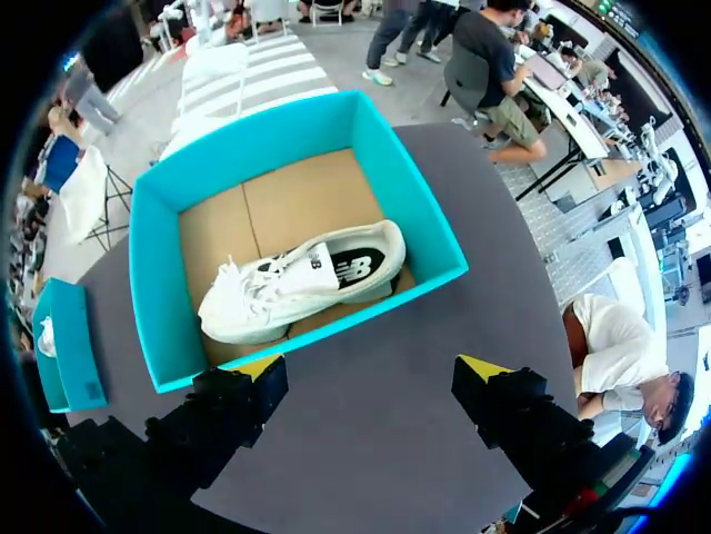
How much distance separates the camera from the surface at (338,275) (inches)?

Around 11.8 in

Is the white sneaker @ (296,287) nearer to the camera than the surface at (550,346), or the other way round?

The white sneaker @ (296,287)

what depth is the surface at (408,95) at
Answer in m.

Around 1.556 m

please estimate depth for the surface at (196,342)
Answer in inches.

Around 10.7 in

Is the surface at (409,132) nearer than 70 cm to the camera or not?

Yes

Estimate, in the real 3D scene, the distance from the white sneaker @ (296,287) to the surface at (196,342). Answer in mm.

Around 211 mm

